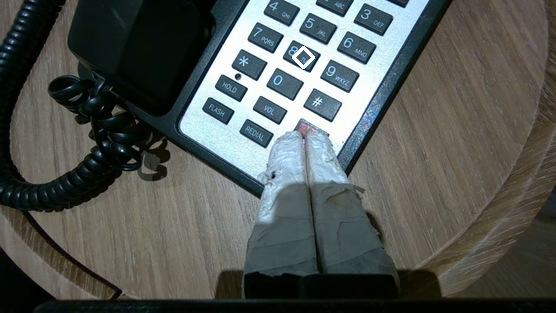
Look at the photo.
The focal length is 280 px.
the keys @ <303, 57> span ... 0.015 m.
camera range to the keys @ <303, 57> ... 0.129 m.
